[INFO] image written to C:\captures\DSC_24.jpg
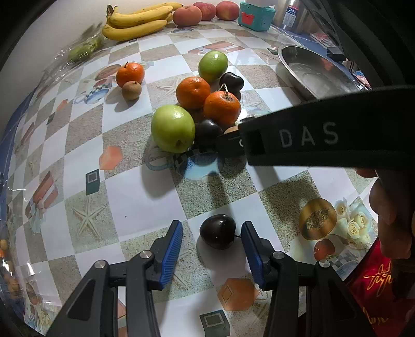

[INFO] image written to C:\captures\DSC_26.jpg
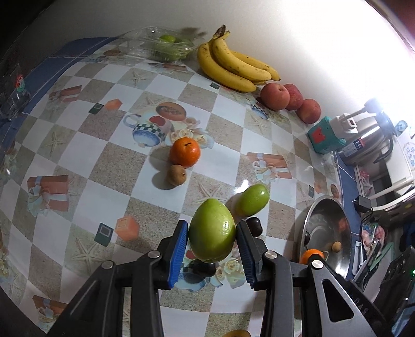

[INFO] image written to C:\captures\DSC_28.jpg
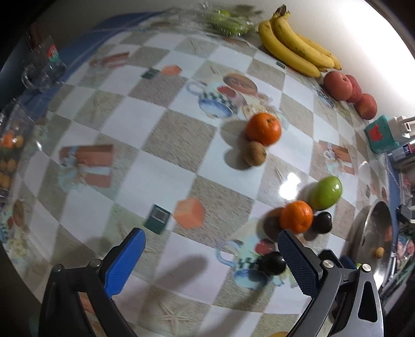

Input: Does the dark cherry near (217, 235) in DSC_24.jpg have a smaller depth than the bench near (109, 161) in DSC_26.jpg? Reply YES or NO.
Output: YES
